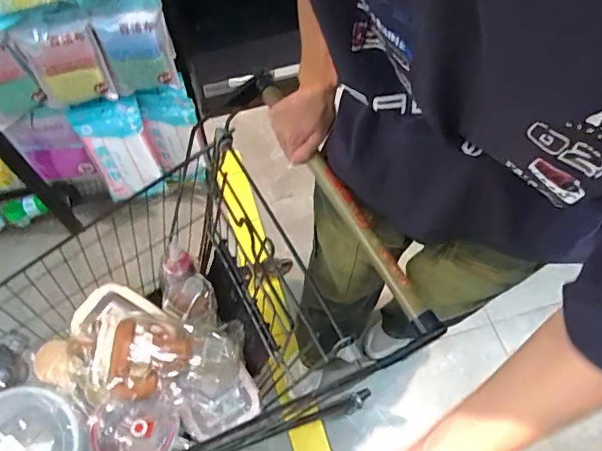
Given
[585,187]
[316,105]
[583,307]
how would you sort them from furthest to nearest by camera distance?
[316,105] > [583,307] > [585,187]

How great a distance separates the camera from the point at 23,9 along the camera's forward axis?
879 millimetres

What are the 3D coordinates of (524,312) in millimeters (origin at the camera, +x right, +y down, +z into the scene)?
(703, 277, 1527)

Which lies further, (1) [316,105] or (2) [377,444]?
(2) [377,444]

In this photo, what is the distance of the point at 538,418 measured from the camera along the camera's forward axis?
383mm

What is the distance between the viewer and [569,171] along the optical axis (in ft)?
1.058

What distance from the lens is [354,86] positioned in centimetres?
45.6

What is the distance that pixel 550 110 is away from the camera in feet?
0.985

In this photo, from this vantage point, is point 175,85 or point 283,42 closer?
point 175,85

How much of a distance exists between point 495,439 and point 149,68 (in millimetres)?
1046

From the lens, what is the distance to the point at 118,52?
3.528 ft

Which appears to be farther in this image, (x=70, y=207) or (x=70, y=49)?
(x=70, y=207)

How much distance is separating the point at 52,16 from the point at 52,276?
537 millimetres

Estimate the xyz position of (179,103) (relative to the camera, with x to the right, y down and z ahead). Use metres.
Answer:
(-0.335, -0.333, 1.274)

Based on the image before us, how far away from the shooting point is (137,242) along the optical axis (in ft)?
2.872

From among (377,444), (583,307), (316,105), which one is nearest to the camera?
(583,307)

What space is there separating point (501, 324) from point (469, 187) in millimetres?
1153

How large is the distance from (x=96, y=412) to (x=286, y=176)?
3.710 feet

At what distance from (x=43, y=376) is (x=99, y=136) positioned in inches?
24.97

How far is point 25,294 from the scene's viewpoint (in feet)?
2.607

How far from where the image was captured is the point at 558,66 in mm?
275

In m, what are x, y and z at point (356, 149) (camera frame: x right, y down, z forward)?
(0.068, -0.094, 0.589)

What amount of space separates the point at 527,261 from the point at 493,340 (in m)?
0.966
